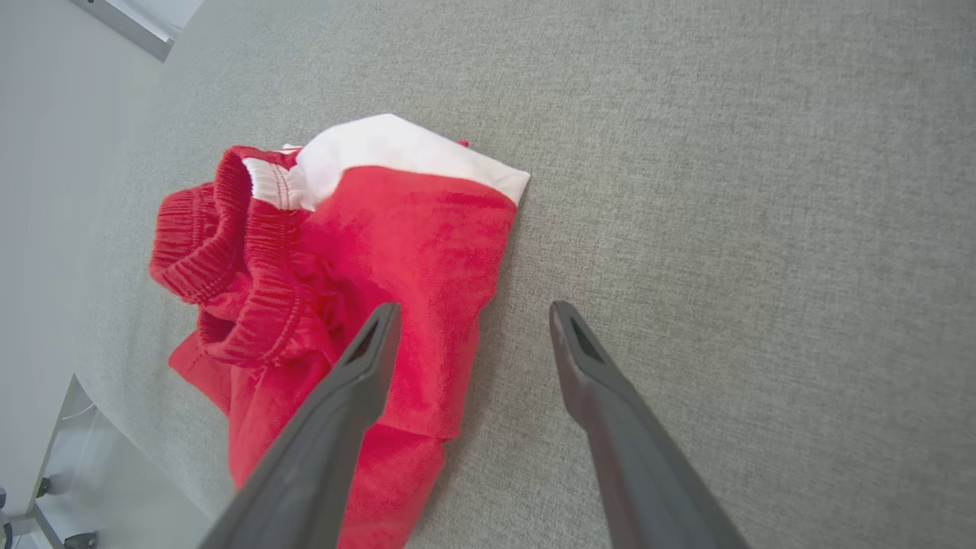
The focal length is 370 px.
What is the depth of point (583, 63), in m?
0.164
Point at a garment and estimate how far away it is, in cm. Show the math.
Position in the image: (357, 268)
Endpoints: (150, 273), (472, 361)
Size in the image = sqrt((472 - 150)^2 + (361 - 273)^2) = 334 px
Actual size ≈ 13.6 cm
Depth = focal length * actual size / size in the image = 370 * 13.6 / 334 = 15.1 cm
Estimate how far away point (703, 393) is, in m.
0.119
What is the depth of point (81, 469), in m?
0.830
